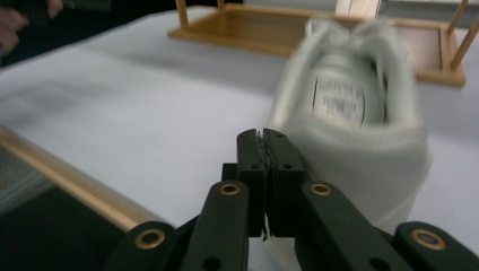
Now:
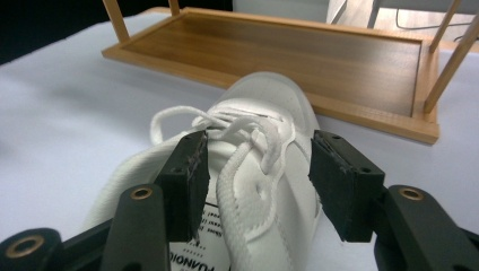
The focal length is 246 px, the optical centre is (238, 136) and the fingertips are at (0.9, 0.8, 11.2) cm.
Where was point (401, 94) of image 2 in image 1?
[430, 58]
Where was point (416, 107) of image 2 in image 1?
[444, 64]
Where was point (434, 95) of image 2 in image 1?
[458, 57]
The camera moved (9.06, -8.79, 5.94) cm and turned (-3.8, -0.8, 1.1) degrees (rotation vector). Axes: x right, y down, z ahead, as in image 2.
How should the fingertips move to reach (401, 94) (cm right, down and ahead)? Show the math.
Same point in image 1: (430, 58)
Lens distortion: small
Corrected for the turn = (430, 58) rotated by (3.8, 0.8, -1.1) degrees = (439, 35)
Disparity in y = 35 - 94 = -59 px
Pixels from centre = 35 - 136 = -101 px
Depth = (focal length · move down - pixels from centre · move ahead) / disparity = (246 · (-8.79) - (-101) · 5.94) / (-59) = (-2162.34 - (-599.94)) / (-59) = -1562.4 / (-59) = 26.5 cm
Right of the camera ≈ 17.8 cm
Down from the camera ≈ -4.5 cm
Offset = (right, down, depth) - fingertips = (17.8, -4.5, 26.5) - (0.9, 0.8, 11.2) = (16.9, -5.3, 15.3) cm
Would the fingertips close on that exact spot? no
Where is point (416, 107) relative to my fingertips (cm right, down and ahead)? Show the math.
Same point in image 1: (444, 64)
Lens distortion: small
Corrected for the turn = (444, 64) rotated by (3.8, 0.8, -1.1) degrees = (453, 41)
Disparity in y = 41 - 107 = -66 px
Pixels from centre = 41 - 136 = -95 px
Depth = (focal length · move down - pixels from centre · move ahead) / disparity = (246 · (-8.79) - (-95) · 5.94) / (-66) = (-2162.34 - (-564.3)) / (-66) = -1598.04 / (-66) = 24.2 cm
Right of the camera ≈ 17.7 cm
Down from the camera ≈ -2.8 cm
Offset = (right, down, depth) - fingertips = (17.7, -2.8, 24.2) - (0.9, 0.8, 11.2) = (16.8, -3.6, 13.0) cm
Would the fingertips close on that exact spot? no
